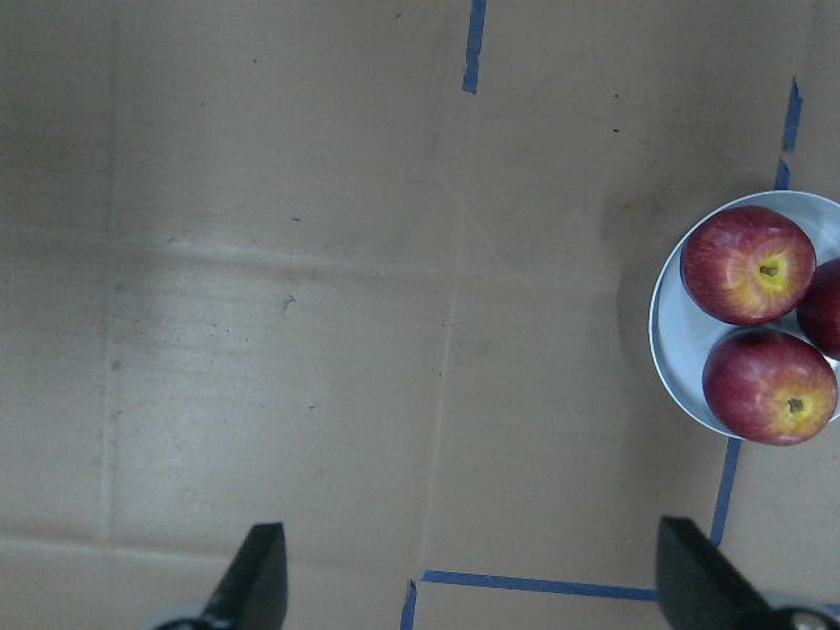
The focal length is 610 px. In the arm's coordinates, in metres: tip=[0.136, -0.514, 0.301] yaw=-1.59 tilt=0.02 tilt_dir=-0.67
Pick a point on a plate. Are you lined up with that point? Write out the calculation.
Plate: at (668, 361)
Where the gripper would land: (436, 359)
Offset right in the image ≈ 0.175 m
Offset up in the image ≈ -0.005 m
Image right, in the arm's axes = (cos(yaw), sin(yaw)) = (cos(-1.59), sin(-1.59)) = (-0.019, -1.000)
Image up, in the arm's axes = (-sin(yaw), cos(yaw)) = (1.000, -0.019)
Move = offset right × image right + offset up × image up = 0.175 × (-0.019, -1.000) + (-0.005) × (1.000, -0.019) = (-0.008, -0.175) m
Target = tip + move = (0.136, -0.514) + (-0.008, -0.175) = (0.128, -0.689) m
Distance to move = √((-0.008)² + (-0.175)²) = 0.175 m
Lined up (within 0.02 m)? 0.175 ≥ 0.02, so no
